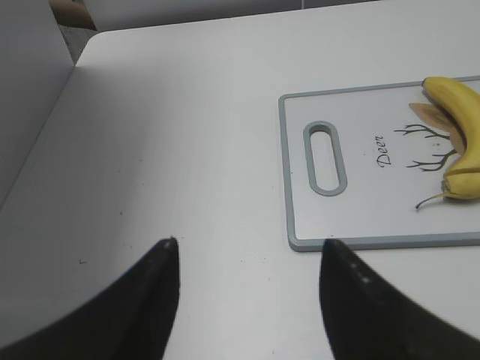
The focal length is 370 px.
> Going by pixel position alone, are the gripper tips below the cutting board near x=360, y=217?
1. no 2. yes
2.
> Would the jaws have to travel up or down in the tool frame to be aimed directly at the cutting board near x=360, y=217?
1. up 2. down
2.
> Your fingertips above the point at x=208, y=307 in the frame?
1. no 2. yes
2.
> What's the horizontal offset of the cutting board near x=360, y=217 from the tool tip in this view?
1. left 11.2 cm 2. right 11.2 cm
2.
